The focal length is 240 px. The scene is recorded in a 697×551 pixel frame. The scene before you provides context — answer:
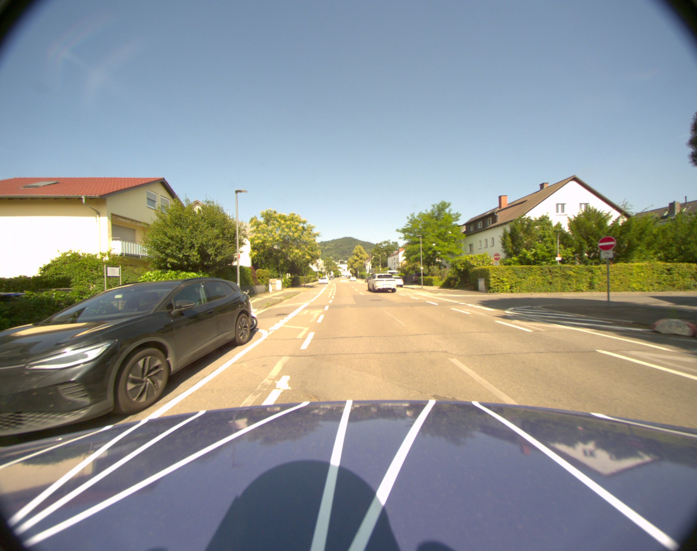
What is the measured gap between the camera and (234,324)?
18.0 ft

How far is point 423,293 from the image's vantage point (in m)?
23.8

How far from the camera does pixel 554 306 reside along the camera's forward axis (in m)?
13.0

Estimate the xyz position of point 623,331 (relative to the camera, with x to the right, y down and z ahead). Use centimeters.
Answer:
(790, 152, 707)

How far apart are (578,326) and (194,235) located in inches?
652

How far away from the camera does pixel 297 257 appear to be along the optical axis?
30.8m

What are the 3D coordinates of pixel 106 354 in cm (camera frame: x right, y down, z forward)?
(-265, 82, 266)

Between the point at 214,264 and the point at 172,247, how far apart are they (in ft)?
6.66

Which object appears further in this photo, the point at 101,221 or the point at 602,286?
the point at 602,286

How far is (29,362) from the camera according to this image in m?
2.45

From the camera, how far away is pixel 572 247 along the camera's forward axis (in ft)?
60.2

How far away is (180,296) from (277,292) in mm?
22230

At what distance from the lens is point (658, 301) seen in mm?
14614

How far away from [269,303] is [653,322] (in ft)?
55.9

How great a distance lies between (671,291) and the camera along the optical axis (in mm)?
17688

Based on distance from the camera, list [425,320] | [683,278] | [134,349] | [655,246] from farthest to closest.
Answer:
[655,246] → [683,278] → [425,320] → [134,349]

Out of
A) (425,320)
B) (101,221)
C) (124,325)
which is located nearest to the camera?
(124,325)

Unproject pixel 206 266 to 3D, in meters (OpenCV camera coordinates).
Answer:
(-7.78, -0.66, 13.26)

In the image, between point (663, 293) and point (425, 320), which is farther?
point (663, 293)

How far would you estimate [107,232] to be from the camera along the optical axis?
50.4 ft

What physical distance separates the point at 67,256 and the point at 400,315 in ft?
56.7

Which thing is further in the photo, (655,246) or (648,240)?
(655,246)

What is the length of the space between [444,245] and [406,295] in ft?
41.8
